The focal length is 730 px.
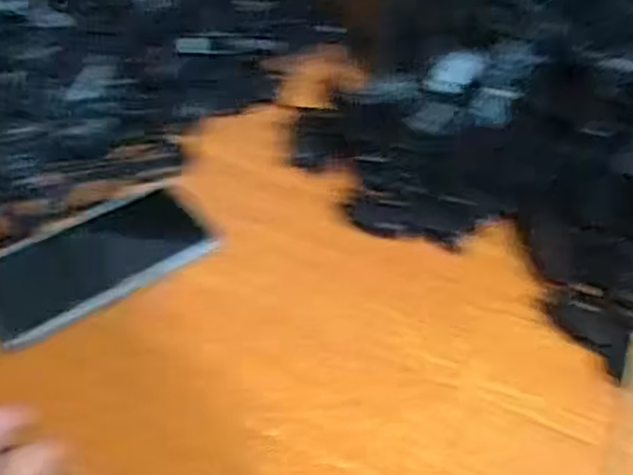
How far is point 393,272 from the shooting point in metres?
0.512

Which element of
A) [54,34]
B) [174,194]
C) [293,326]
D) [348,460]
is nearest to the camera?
[348,460]

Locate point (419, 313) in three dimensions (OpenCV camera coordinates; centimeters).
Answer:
(6.9, 5.1, 49.3)

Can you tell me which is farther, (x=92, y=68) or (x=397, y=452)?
(x=92, y=68)

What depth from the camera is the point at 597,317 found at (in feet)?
1.616

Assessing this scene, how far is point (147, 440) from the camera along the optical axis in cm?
42.3

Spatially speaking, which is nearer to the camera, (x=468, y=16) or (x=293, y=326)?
(x=293, y=326)

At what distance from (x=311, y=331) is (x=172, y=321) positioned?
0.092 metres

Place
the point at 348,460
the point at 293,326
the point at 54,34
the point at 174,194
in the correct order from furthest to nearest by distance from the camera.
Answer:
the point at 54,34, the point at 174,194, the point at 293,326, the point at 348,460

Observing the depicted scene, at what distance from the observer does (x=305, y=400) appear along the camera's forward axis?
448mm

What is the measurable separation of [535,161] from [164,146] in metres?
0.293

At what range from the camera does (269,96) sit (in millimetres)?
650

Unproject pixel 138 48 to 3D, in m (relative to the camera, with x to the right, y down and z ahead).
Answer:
(-0.152, -0.161, 0.615)

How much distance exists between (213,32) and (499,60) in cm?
25.2

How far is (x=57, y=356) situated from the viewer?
44.6cm

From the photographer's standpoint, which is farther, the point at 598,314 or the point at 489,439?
the point at 598,314

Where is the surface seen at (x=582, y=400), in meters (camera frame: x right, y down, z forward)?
(0.164, 0.101, 0.454)

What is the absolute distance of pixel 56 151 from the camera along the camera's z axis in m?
0.554

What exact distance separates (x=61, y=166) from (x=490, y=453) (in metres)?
0.367

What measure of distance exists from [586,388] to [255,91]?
37.0 cm

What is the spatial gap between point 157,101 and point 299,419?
0.308m

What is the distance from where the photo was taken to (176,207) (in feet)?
1.759

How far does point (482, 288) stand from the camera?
513 millimetres
